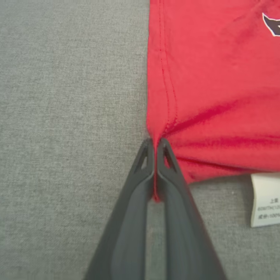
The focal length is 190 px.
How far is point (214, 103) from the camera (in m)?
0.139
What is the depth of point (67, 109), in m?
0.138
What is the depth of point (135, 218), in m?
0.063
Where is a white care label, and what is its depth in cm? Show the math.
Location: (270, 198)
Edges: (271, 173), (271, 224)
Apparent size = 224 - 173 = 51 px
Real size ≈ 3.1 cm
Distance from the camera = focal length × real size / apparent size = 190 × 3.1 / 51 = 11.5 cm
